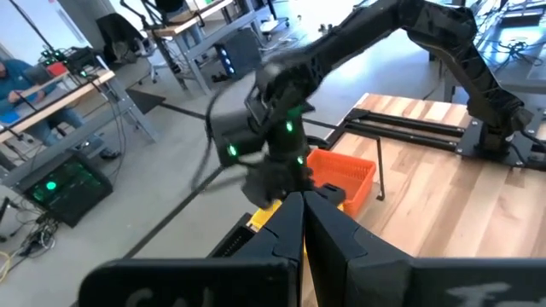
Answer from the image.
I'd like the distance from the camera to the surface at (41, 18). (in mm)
Roughly 3645 mm.
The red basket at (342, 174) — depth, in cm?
Roughly 62.8 cm.
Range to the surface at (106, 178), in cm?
Somewhere near 267.4 cm.
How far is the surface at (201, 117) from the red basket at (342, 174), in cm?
Estimated: 283.8 cm.
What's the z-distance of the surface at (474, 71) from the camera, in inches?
18.4 in.
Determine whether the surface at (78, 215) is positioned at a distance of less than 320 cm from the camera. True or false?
True.
